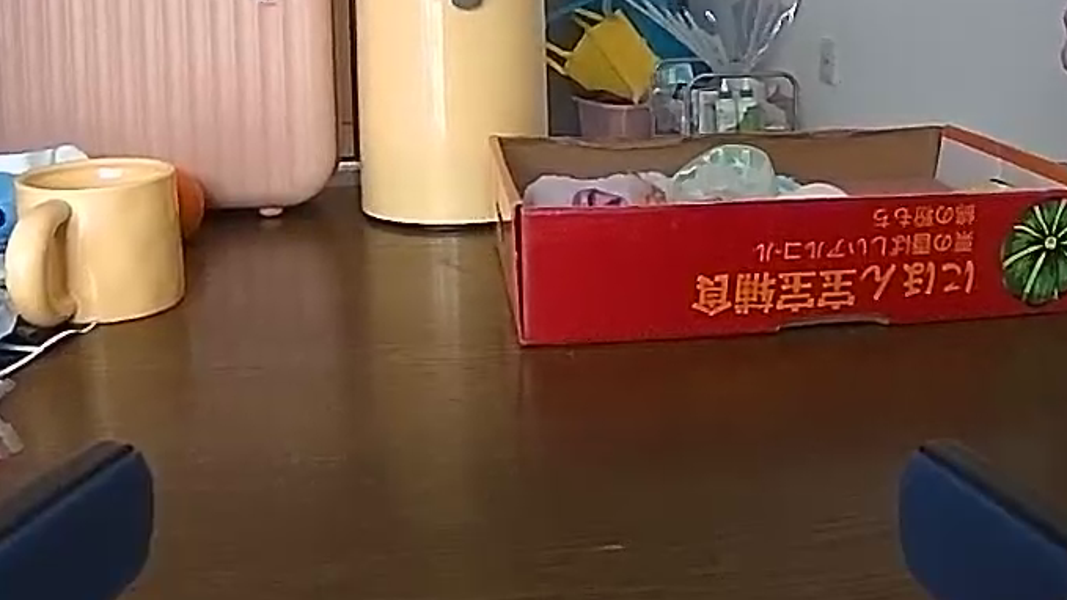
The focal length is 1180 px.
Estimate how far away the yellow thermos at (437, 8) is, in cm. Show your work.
Physical size ~ 13.3 cm
Edges: (358, 10), (545, 6)
Size in the image = sqrt((545 - 358)**2 + (10 - 6)**2) = 187 px
Depth = focal length * physical size / size in the image = 1180 * 13.3 / 187 = 83.9 cm
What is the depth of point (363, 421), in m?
0.487
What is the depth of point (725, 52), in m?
2.986
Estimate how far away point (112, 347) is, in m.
0.575
